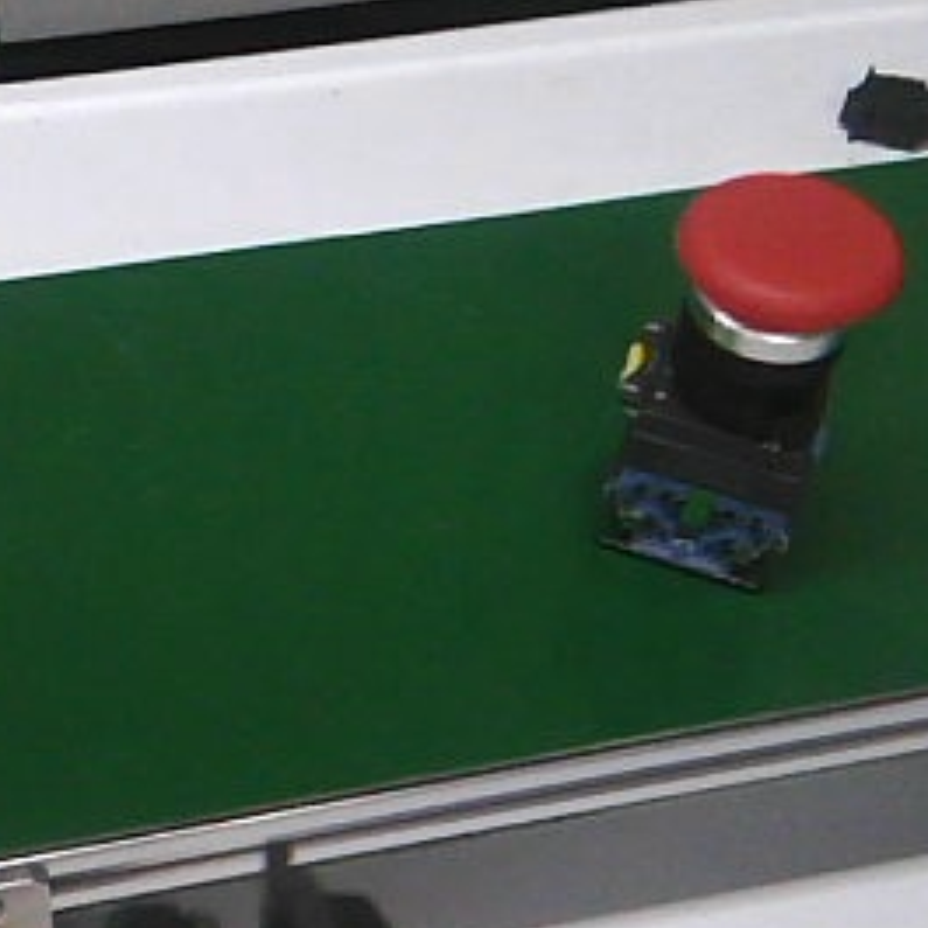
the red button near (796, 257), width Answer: The estimated width of the red button near (796, 257) is 0.037 meters.
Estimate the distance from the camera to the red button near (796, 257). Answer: The depth of the red button near (796, 257) is 0.299 meters.
